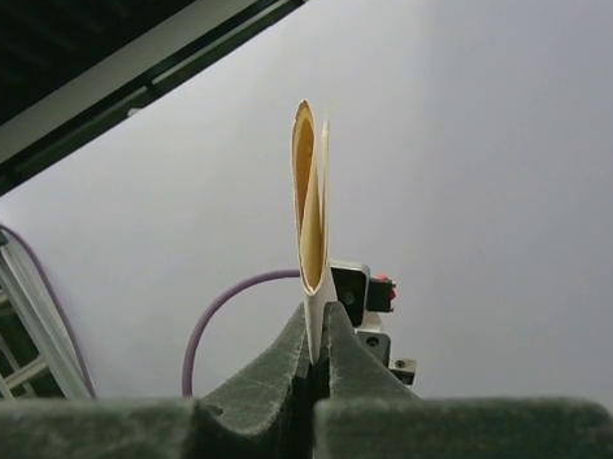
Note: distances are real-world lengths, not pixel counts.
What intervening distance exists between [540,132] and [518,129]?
3.3cm

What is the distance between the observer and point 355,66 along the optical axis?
77.0 centimetres

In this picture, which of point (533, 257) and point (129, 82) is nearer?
point (533, 257)

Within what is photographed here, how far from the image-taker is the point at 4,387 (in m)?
2.39

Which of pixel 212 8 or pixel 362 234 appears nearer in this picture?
pixel 362 234

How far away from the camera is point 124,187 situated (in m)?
0.82

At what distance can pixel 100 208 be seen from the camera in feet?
2.71

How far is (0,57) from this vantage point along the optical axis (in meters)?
2.50

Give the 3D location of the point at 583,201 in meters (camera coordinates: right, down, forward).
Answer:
(0.406, -0.041, 0.717)

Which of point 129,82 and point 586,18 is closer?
point 586,18

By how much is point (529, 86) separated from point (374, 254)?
338 mm

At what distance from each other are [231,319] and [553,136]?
555mm

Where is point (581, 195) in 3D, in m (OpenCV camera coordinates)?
(0.403, -0.051, 0.718)

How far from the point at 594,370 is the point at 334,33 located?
2.087ft

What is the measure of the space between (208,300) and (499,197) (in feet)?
1.53

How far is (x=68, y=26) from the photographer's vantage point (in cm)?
249.9

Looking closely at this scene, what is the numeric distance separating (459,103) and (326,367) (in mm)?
720

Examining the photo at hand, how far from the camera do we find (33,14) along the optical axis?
229.1 centimetres

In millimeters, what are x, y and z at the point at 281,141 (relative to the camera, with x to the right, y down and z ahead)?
(-37, -133, 785)

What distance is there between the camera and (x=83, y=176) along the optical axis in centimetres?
83.2

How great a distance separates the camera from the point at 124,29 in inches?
105.00
